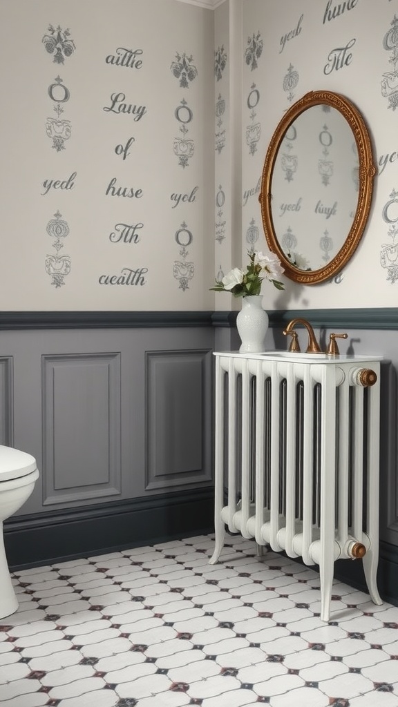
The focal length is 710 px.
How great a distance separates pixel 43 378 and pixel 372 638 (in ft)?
4.73

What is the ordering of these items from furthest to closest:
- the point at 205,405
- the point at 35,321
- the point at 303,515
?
the point at 205,405 > the point at 35,321 > the point at 303,515

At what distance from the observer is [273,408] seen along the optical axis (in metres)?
2.32

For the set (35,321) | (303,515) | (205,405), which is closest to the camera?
(303,515)

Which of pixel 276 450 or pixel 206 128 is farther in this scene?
pixel 206 128

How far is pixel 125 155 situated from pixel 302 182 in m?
0.73

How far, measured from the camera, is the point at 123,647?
1963mm

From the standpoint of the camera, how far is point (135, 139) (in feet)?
9.29

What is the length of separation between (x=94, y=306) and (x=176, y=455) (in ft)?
2.40

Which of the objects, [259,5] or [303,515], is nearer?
[303,515]

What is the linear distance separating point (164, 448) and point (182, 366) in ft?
1.16

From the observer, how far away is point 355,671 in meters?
1.82

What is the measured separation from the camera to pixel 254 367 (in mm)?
2428

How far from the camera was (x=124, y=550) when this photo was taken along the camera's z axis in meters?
2.81

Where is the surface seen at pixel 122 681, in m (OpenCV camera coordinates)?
(-0.19, 0.83, 1.78)

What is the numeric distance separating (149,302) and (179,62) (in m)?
1.01

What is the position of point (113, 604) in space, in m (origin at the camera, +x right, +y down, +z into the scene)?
(-0.27, 0.80, 2.26)

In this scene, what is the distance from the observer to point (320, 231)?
2.49 m

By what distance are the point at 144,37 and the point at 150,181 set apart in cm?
57

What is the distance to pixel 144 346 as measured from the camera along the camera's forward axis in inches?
113

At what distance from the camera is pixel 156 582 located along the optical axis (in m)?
2.45

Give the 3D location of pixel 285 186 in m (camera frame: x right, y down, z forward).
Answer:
(0.32, -0.63, 2.67)

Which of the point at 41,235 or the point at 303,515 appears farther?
the point at 41,235
